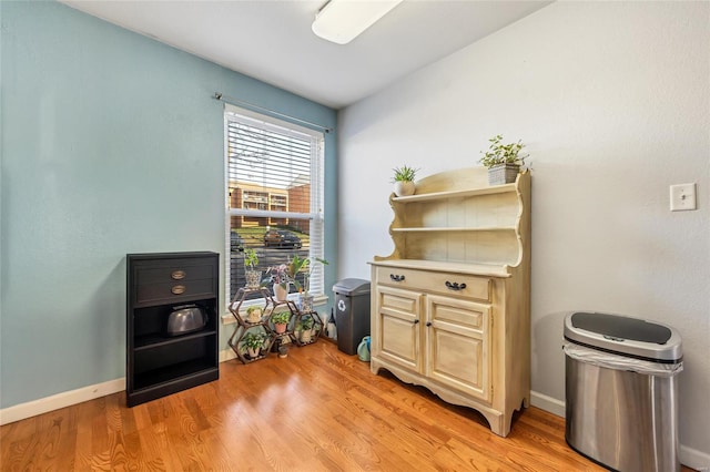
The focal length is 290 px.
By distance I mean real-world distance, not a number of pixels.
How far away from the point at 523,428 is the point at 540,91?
2.14 meters

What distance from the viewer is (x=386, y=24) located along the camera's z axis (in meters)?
2.07

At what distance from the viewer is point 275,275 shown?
9.45ft

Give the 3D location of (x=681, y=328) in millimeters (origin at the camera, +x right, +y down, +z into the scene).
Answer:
(1668, 473, 1481)

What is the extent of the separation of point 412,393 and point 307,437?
0.82m

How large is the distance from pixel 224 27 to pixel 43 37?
3.60 feet

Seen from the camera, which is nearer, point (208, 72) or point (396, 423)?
point (396, 423)

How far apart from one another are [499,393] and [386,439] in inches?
27.1

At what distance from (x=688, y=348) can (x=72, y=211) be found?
3.68 meters

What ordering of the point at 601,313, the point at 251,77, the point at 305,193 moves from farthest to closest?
the point at 305,193, the point at 251,77, the point at 601,313

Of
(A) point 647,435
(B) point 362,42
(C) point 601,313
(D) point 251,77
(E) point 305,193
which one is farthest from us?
(E) point 305,193

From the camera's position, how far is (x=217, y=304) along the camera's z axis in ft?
7.47

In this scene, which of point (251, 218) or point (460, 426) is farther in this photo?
point (251, 218)

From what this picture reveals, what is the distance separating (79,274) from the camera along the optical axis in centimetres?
197

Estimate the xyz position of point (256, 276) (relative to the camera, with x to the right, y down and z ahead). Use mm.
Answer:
(-901, 372, 2664)

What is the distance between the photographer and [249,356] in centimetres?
260

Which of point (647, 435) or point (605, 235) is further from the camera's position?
point (605, 235)

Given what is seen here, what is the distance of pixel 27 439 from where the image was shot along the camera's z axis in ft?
5.25

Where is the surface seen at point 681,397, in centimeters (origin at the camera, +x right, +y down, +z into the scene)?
(165, 81, 146)

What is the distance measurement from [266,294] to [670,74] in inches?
122

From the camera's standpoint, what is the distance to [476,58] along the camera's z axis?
2.26 metres

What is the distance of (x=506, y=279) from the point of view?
1650 mm

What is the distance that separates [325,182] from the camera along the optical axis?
134 inches
